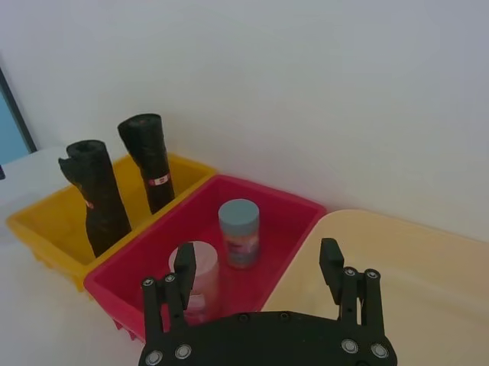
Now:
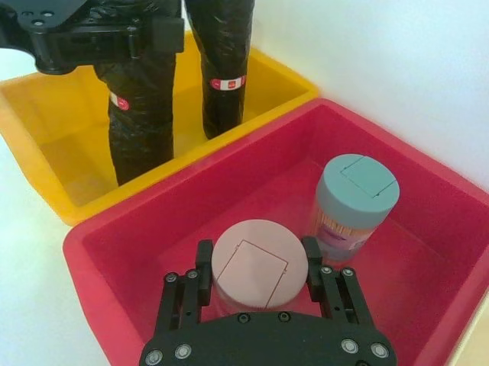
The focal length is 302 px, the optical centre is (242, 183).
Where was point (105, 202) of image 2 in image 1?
[102, 258]
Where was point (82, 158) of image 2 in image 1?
[70, 252]
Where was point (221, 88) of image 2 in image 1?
[156, 184]
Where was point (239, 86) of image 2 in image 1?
[167, 180]
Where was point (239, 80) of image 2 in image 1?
[166, 176]
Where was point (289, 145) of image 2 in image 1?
[205, 206]
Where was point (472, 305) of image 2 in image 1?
[298, 250]
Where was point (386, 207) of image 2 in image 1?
[252, 219]
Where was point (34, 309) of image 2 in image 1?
[61, 348]
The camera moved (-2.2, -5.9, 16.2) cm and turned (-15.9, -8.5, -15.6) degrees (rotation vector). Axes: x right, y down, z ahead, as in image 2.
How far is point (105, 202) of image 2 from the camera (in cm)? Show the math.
Same point in image 1: (102, 258)
Lens distortion: small
Corrected for the turn = (102, 258) rotated by (15.9, 8.5, 15.6) degrees = (152, 140)
Shift in y = 140 - 202 = -62 px
Pixels from centre = 140 - 183 = -43 px
Depth = (focal length * move down - pixels from centre * move ahead) / shift = (302 * (-5.9) - (-43) * 16.2) / (-62) = (-1781.8 - (-696.6)) / (-62) = -1085.2 / (-62) = 17.5 cm
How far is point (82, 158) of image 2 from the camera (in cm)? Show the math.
Same point in image 1: (70, 252)
Lens distortion: small
Corrected for the turn = (70, 252) rotated by (15.9, 8.5, 15.6) degrees = (125, 127)
Shift in x = 125 - 82 = 43 px
Pixels from centre = 125 - 242 = -117 px
Depth = (focal length * move right - pixels from centre * move ahead) / shift = (302 * (-2.2) - (-117) * 16.2) / 43 = (-664.4 - (-1895.4)) / 43 = 1231 / 43 = 28.6 cm
